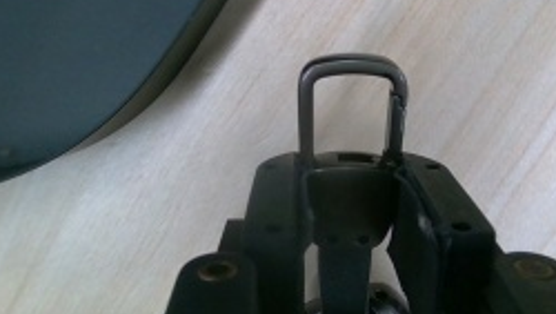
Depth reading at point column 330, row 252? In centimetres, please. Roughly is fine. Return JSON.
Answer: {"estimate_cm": 10}
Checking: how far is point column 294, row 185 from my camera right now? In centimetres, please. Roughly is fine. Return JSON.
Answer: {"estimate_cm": 9}
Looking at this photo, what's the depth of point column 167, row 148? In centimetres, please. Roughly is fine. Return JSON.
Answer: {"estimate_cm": 14}
